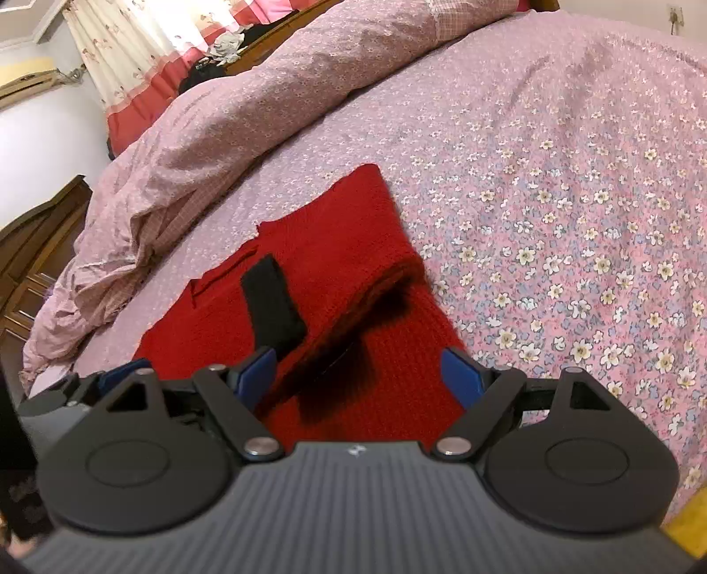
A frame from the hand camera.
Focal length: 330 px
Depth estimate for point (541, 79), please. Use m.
0.285 m
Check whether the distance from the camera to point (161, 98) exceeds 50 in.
yes
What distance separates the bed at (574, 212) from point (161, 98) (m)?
2.774 m
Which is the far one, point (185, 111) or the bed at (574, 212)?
point (185, 111)
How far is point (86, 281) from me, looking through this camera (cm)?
59.2 cm
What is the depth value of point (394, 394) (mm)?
170 mm
